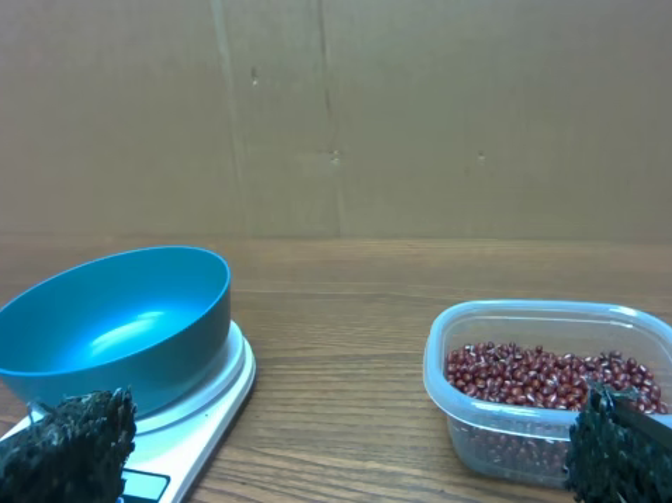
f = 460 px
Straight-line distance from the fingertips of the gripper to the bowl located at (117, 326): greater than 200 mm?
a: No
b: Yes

b

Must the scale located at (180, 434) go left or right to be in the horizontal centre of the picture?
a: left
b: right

b

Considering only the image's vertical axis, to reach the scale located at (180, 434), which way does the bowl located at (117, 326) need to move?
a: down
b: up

a

